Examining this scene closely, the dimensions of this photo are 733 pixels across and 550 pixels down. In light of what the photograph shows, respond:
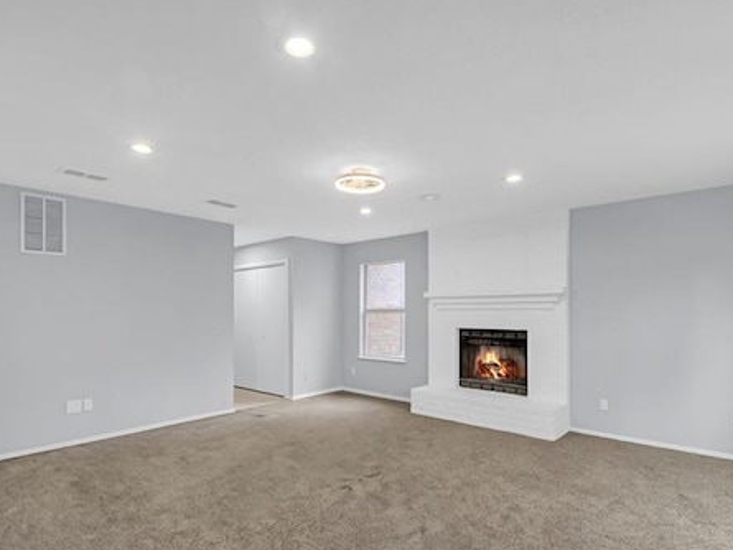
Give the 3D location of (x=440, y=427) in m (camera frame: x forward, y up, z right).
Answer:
(5.19, -1.74, 0.84)

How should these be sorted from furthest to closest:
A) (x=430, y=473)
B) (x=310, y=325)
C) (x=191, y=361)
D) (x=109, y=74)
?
(x=310, y=325), (x=191, y=361), (x=430, y=473), (x=109, y=74)

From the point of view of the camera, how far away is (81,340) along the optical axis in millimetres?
4630

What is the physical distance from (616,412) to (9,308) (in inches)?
232

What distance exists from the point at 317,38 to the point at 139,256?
392 cm

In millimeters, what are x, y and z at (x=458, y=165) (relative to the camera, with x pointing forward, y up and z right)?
(3698, 842, 721)

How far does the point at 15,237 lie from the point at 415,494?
13.7 feet

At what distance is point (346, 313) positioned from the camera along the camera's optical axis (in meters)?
7.59

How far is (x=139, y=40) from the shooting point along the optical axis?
205 cm

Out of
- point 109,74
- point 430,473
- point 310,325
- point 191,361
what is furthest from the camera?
point 310,325

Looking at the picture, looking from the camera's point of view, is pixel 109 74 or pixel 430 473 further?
pixel 430 473

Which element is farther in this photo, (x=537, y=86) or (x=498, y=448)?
(x=498, y=448)

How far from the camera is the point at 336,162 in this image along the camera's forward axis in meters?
3.61

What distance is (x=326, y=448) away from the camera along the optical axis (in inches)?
172

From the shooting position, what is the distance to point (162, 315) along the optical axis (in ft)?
17.3

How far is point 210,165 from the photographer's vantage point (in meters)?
3.72

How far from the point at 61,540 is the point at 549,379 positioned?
4.58 meters

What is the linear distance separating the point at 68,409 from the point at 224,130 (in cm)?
332

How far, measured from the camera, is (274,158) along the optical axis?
11.6 ft

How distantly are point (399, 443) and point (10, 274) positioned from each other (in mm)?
3926

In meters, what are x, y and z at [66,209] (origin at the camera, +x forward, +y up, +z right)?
(4.63, 0.62, -2.92)

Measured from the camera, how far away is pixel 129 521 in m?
2.85

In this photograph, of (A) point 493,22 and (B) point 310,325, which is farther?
(B) point 310,325
